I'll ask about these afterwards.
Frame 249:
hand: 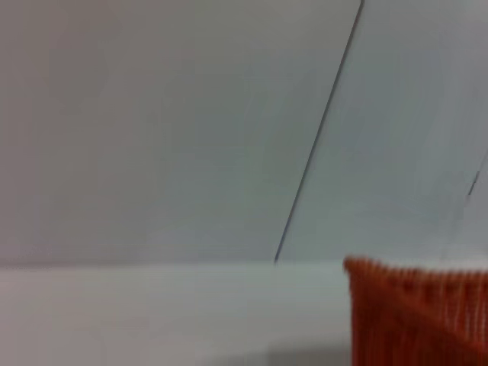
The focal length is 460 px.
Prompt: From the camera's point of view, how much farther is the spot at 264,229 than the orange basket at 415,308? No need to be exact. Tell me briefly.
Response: About 285 millimeters further away.

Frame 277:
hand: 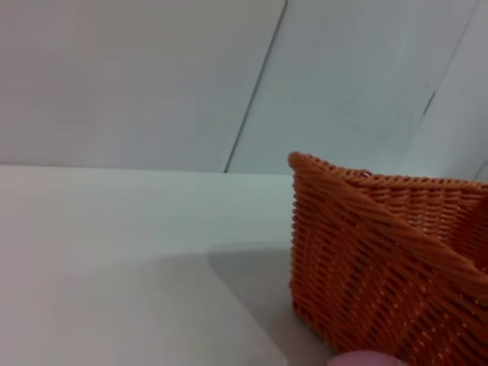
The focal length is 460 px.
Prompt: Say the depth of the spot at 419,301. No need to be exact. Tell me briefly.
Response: 240 millimeters.

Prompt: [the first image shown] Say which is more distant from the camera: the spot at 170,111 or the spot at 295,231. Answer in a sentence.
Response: The spot at 295,231 lies farther out.

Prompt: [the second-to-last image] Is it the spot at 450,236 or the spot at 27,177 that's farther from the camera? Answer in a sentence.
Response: The spot at 450,236 is the farther one.

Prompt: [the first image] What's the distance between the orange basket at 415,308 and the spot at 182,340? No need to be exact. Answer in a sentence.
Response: That's roughly 191 millimeters.

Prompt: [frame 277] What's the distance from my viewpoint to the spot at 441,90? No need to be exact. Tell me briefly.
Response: Around 743 millimeters.

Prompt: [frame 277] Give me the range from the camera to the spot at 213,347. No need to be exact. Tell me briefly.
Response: Roughly 286 millimeters.

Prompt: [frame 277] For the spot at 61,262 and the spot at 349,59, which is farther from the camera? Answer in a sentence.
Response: The spot at 349,59, it's more distant.

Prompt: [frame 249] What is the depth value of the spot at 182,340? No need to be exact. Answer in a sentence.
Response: The depth is 376 millimeters.

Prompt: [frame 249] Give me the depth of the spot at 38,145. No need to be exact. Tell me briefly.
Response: 384 millimeters from the camera.

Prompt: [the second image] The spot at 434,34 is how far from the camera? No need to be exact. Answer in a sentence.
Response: Its depth is about 653 millimeters.

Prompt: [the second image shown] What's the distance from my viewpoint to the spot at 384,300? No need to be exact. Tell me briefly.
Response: Depth: 259 millimeters.

